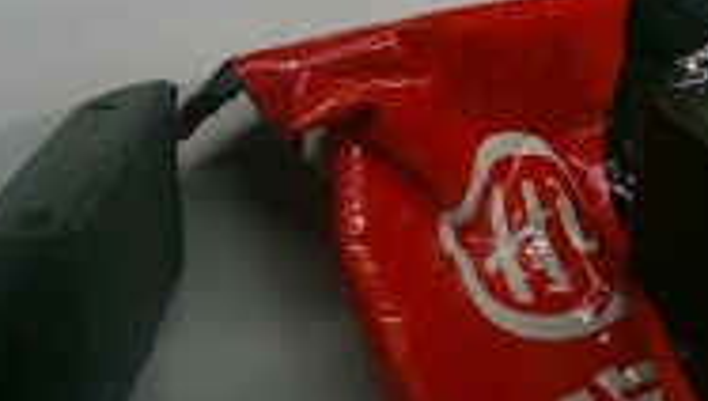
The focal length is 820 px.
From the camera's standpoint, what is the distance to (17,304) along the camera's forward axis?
0.070 meters

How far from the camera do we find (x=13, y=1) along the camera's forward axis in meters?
0.112

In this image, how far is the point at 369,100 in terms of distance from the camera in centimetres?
8.8

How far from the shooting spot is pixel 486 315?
0.294ft

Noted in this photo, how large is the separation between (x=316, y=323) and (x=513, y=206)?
32 mm

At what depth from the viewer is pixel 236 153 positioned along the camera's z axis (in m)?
0.116

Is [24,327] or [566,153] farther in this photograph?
[566,153]

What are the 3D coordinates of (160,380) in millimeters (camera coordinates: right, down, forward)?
(-24, 22, 102)

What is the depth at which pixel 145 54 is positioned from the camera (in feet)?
0.379

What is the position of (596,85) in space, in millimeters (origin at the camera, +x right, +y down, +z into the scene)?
(30, -14, 100)

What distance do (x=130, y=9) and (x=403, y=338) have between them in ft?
0.213

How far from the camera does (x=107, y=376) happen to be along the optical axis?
7.7 centimetres

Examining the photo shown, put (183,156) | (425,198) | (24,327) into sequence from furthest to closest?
(183,156) → (425,198) → (24,327)

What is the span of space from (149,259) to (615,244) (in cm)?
5.2

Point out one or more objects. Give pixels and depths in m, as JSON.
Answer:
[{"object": "packet", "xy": [539, 342], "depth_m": 0.091}]

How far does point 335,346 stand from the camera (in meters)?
0.110

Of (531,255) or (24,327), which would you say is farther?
(531,255)

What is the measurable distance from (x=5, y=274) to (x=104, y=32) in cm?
5.5
